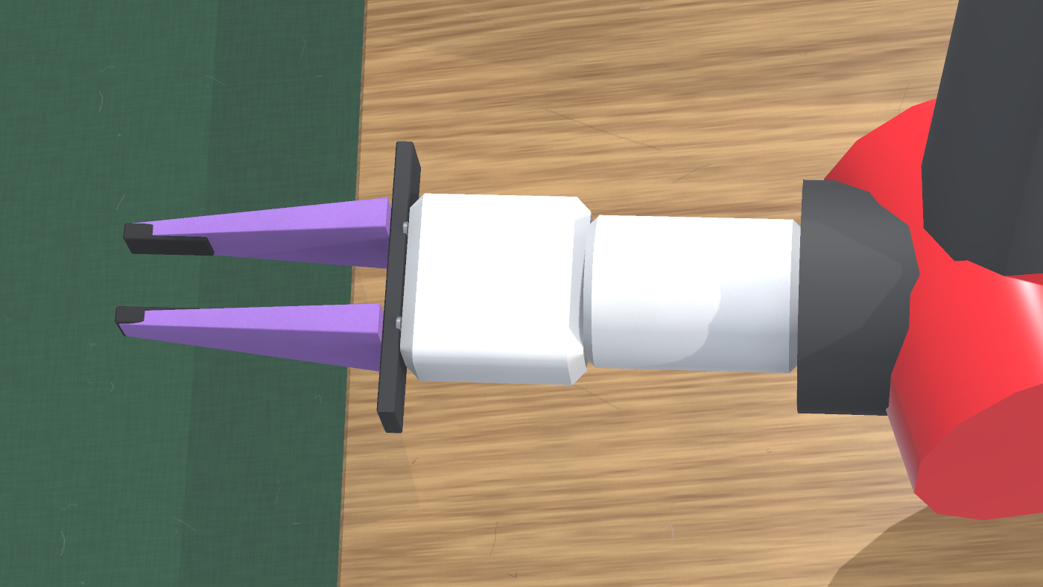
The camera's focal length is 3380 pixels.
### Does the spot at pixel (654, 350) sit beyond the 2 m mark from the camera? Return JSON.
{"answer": false}

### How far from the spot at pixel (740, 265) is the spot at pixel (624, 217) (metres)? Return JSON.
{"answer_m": 0.046}

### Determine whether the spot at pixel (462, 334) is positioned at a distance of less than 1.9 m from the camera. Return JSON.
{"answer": true}

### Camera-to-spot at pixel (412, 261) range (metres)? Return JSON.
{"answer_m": 1.137}

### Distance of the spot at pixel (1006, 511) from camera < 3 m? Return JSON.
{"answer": true}

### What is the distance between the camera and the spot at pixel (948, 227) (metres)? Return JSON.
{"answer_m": 1.084}

